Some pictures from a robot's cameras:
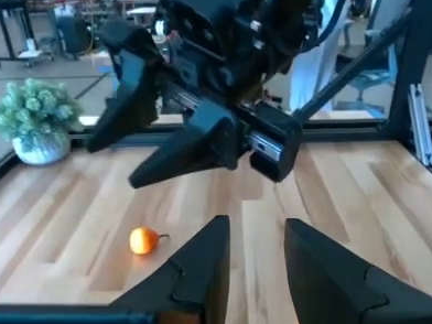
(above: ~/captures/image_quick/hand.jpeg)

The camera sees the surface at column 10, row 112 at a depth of 59.0 centimetres.
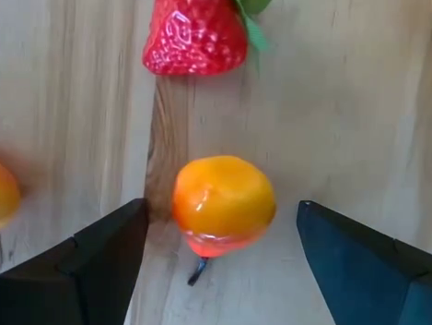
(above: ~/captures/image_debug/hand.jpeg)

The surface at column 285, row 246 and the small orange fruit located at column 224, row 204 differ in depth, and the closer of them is the small orange fruit located at column 224, row 204.
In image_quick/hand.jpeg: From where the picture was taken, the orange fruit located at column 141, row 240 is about 42.3 centimetres away.
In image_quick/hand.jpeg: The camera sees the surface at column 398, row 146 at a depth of 67.7 centimetres.
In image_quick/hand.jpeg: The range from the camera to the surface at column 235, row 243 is 44.2 centimetres.
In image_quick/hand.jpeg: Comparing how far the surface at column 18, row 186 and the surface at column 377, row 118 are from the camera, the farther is the surface at column 377, row 118.
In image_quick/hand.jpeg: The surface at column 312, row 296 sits 7.9 centimetres from the camera.
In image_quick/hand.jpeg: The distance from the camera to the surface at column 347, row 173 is 58.8 centimetres.
